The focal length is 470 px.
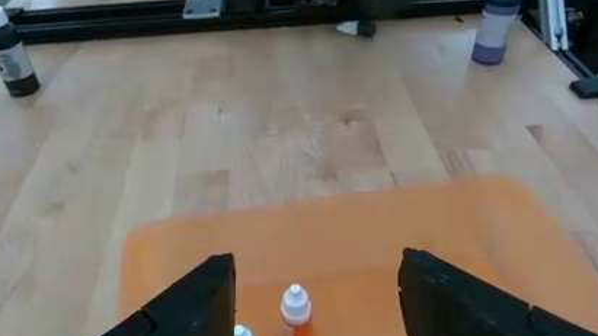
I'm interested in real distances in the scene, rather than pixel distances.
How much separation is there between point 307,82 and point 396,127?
121 millimetres

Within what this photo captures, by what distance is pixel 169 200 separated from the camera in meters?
0.393

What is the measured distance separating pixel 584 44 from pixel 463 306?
73.7 cm

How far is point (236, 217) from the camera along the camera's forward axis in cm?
30.0

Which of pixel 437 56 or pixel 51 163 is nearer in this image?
pixel 51 163

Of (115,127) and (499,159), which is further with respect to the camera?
(115,127)

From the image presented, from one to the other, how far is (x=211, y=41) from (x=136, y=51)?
0.097 meters

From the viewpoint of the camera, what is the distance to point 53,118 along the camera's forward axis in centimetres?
48.7

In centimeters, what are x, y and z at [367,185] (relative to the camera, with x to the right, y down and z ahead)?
(5.7, 1.5, 40.3)

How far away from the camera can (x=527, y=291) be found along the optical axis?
32.2cm

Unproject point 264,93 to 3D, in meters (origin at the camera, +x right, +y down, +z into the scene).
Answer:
(-0.039, -0.080, 0.513)

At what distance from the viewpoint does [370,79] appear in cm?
53.1

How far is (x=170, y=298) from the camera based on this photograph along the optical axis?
7.8cm

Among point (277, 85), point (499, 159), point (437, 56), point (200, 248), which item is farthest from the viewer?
point (437, 56)

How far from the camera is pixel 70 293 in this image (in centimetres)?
32.4

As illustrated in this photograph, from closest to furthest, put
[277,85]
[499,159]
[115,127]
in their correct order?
[499,159]
[115,127]
[277,85]

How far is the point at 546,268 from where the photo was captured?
283 millimetres

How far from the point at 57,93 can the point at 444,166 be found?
0.423 metres

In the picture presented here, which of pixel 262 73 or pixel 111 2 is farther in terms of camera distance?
pixel 111 2

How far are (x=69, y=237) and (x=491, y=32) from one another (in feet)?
1.540

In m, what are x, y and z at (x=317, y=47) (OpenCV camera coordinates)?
(0.022, -0.149, 0.590)

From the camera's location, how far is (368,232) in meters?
0.325

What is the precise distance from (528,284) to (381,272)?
9.8cm
